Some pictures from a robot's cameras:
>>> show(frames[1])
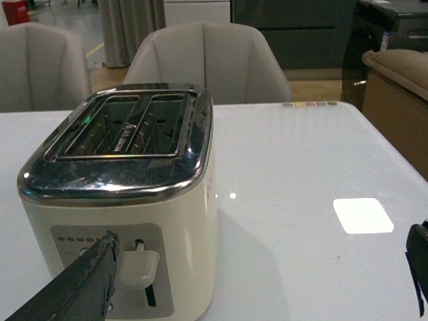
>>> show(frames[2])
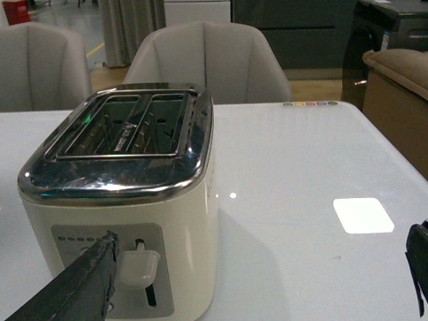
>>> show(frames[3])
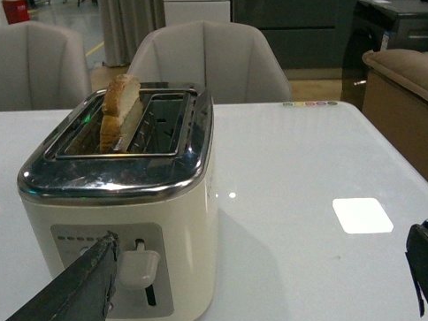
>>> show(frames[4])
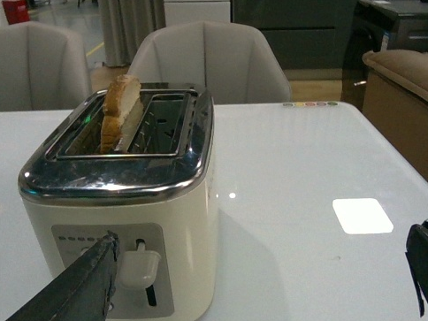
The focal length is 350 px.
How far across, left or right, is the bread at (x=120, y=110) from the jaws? 0.103 m to the left.
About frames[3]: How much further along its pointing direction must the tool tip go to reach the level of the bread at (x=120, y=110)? 0.236 m.
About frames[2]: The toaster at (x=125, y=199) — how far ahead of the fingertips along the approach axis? 0.122 m.
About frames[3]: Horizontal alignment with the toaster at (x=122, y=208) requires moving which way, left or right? Left.
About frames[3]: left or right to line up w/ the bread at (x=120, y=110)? Left.
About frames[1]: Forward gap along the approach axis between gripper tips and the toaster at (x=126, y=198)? 0.123 m.
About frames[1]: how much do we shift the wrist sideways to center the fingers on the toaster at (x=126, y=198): 0.074 m to the left.
